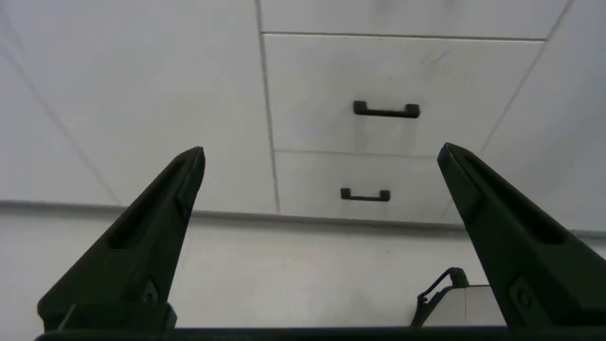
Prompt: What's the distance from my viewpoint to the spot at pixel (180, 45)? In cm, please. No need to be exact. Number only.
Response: 43

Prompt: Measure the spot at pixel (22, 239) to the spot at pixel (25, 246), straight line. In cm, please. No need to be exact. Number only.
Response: 3

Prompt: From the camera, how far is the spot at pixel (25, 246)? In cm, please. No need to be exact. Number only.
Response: 76

